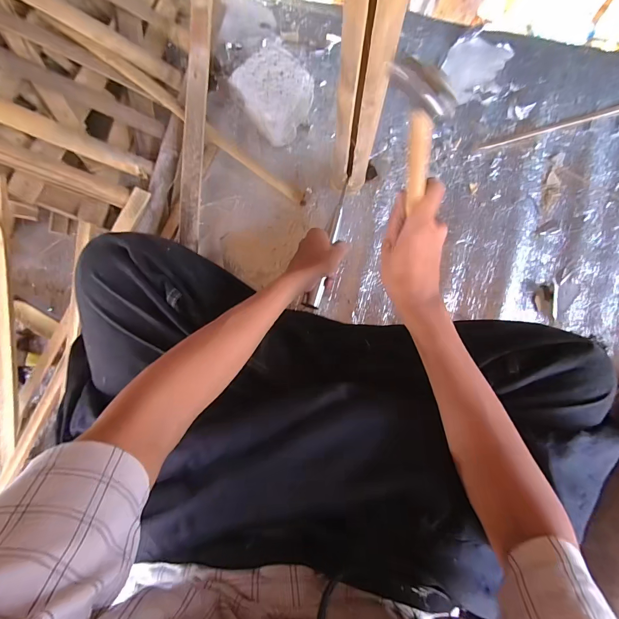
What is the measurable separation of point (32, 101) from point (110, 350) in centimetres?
48.5

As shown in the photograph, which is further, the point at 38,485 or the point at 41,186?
the point at 41,186

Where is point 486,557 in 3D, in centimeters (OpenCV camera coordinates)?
(19.4, 27.1, 36.6)

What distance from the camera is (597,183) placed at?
59.4 cm

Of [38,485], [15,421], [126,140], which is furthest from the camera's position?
[126,140]

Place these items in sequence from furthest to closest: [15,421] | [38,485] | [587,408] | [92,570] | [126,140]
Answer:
[126,140]
[15,421]
[587,408]
[38,485]
[92,570]

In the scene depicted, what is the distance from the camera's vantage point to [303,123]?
63.5 centimetres

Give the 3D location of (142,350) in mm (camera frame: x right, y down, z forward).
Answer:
(-197, 48, 394)

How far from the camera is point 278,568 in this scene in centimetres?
34.2

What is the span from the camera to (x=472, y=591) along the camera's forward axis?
36.0cm

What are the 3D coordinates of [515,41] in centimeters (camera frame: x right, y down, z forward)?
(39.5, -51.5, 64.2)

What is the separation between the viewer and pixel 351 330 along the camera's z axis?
19.62 inches

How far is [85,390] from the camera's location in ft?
1.354

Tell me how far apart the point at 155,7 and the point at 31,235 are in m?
0.481

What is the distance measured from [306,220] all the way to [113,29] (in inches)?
18.21

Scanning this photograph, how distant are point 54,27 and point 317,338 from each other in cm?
65.8

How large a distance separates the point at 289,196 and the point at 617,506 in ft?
2.203

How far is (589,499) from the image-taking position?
0.381 metres

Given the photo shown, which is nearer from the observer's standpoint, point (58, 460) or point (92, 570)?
point (92, 570)

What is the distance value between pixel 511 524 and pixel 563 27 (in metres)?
1.522

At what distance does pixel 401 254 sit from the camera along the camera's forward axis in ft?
1.260

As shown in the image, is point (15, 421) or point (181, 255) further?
point (15, 421)

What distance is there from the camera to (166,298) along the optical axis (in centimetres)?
39.7
